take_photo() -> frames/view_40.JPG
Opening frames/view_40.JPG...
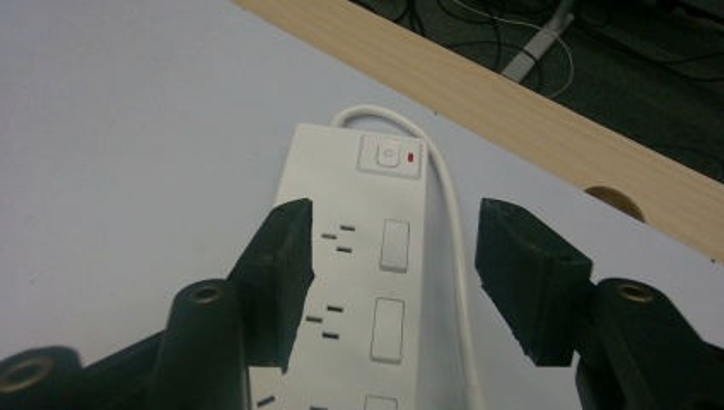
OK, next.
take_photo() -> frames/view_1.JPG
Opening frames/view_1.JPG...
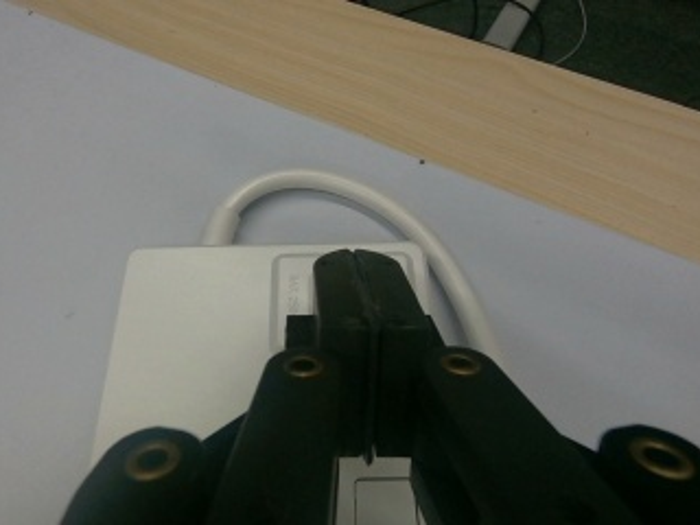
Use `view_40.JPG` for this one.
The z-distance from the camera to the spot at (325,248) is 19 centimetres.
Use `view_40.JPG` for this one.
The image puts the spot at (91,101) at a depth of 27 centimetres.
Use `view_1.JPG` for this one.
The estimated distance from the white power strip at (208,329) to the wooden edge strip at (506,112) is 17 centimetres.
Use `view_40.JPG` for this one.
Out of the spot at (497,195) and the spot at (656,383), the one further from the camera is the spot at (497,195).
